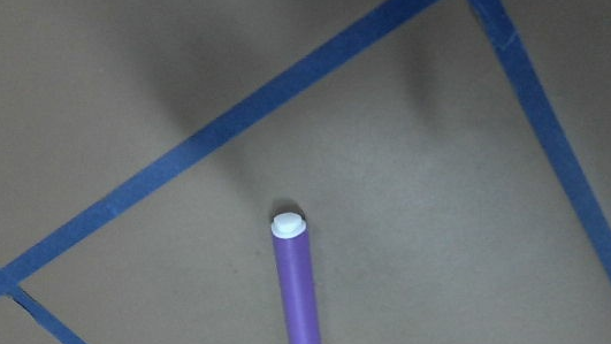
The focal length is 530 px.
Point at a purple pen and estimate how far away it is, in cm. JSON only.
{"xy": [289, 227], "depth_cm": 22.2}
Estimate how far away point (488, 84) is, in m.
0.204
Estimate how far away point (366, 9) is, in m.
0.192
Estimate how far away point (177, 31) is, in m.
0.195
